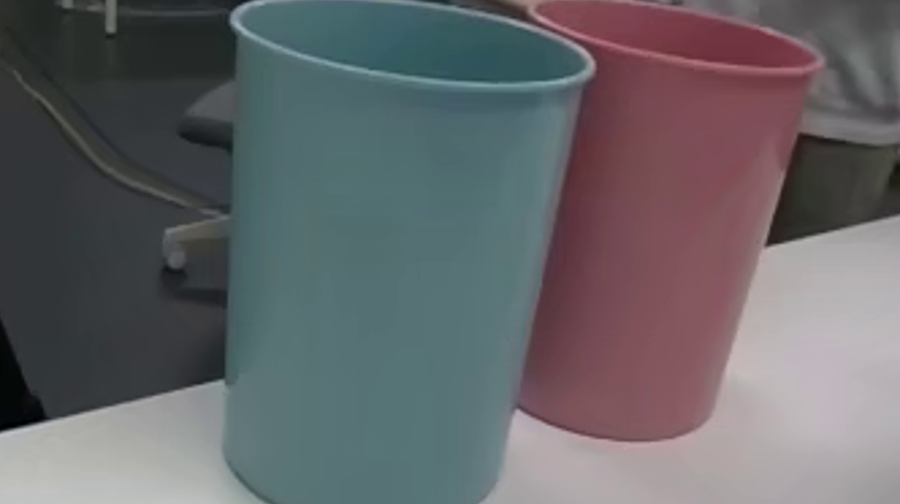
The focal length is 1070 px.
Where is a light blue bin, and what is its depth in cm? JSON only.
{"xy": [394, 212], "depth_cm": 38.8}
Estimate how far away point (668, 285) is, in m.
0.52
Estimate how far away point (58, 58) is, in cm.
368.5
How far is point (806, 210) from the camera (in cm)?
124.5
